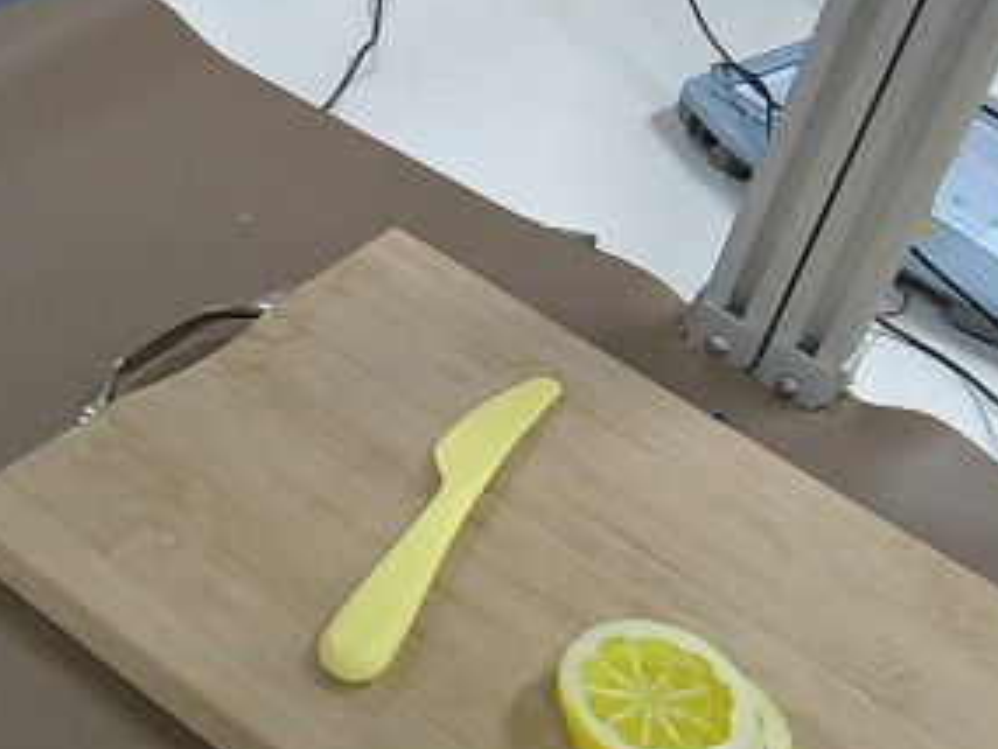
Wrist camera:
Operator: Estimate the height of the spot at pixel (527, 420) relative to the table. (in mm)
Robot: 19 millimeters
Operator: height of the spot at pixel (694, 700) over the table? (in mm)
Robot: 33 millimeters
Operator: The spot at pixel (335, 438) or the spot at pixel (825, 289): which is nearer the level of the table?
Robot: the spot at pixel (335, 438)
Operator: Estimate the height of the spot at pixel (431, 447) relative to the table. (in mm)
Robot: 15 millimeters
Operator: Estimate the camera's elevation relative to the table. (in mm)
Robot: 386 millimeters
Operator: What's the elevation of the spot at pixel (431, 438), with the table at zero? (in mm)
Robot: 15 millimeters
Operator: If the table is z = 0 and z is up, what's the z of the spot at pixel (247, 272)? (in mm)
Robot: 0 millimeters
